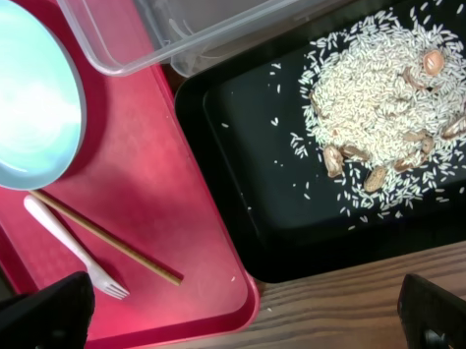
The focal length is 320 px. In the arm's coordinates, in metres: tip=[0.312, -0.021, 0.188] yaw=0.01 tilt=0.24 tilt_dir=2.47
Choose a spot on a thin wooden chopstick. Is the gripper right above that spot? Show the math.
Thin wooden chopstick: pixel (39, 196)
Going straight down, the gripper lands at: (288, 152)
Error right in the image ≈ -0.268 m
Error up in the image ≈ -0.061 m
Image right, in the arm's axes = (cos(yaw), sin(yaw)) = (cos(0.01), sin(0.01)) = (1.000, 0.010)
Image up, in the arm's axes = (-sin(yaw), cos(yaw)) = (-0.010, 1.000)
Move = error right × image right + error up × image up = -0.268 × (1.000, 0.010) + (-0.061) × (-0.010, 1.000) = (-0.267, -0.064) m
Target = tip + move = (0.312, -0.021) + (-0.267, -0.064) = (0.045, -0.085) m
Length of the move = √((-0.267)² + (-0.064)²) = 0.275 m
Lined up (within 0.02 m)? 0.275 ≥ 0.02, so no
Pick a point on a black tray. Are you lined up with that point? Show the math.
Black tray: pixel (295, 242)
Going straight down, the gripper lands at: (288, 152)
Error right in the image ≈ 0.009 m
Error up in the image ≈ -0.087 m
Image right, in the arm's axes = (cos(yaw), sin(yaw)) = (cos(0.01), sin(0.01)) = (1.000, 0.010)
Image up, in the arm's axes = (-sin(yaw), cos(yaw)) = (-0.010, 1.000)
Move = error right × image right + error up × image up = 0.009 × (1.000, 0.010) + (-0.087) × (-0.010, 1.000) = (0.010, -0.087) m
Target = tip + move = (0.312, -0.021) + (0.010, -0.087) = (0.322, -0.108) m
Length of the move = √(0.010² + (-0.087)²) = 0.088 m
Lined up (within 0.02 m)? 0.088 ≥ 0.02, so no
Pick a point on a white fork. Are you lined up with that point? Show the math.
White fork: pixel (103, 281)
Going straight down, the gripper lands at: (288, 152)
Error right in the image ≈ -0.201 m
Error up in the image ≈ -0.158 m
Image right, in the arm's axes = (cos(yaw), sin(yaw)) = (cos(0.01), sin(0.01)) = (1.000, 0.010)
Image up, in the arm's axes = (-sin(yaw), cos(yaw)) = (-0.010, 1.000)
Move = error right × image right + error up × image up = -0.201 × (1.000, 0.010) + (-0.158) × (-0.010, 1.000) = (-0.199, -0.160) m
Target = tip + move = (0.312, -0.021) + (-0.199, -0.160) = (0.113, -0.181) m
Length of the move = √((-0.199)² + (-0.160)²) = 0.255 m
Lined up (within 0.02 m)? 0.255 ≥ 0.02, so no
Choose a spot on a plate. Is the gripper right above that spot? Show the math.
Plate: pixel (9, 97)
Going straight down, the gripper lands at: (288, 152)
Error right in the image ≈ -0.284 m
Error up in the image ≈ 0.043 m
Image right, in the arm's axes = (cos(yaw), sin(yaw)) = (cos(0.01), sin(0.01)) = (1.000, 0.010)
Image up, in the arm's axes = (-sin(yaw), cos(yaw)) = (-0.010, 1.000)
Move = error right × image right + error up × image up = -0.284 × (1.000, 0.010) + 0.043 × (-0.010, 1.000) = (-0.284, 0.040) m
Target = tip + move = (0.312, -0.021) + (-0.284, 0.040) = (0.028, 0.019) m
Length of the move = √((-0.284)² + 0.040²) = 0.287 m
Lined up (within 0.02 m)? 0.287 ≥ 0.02, so no
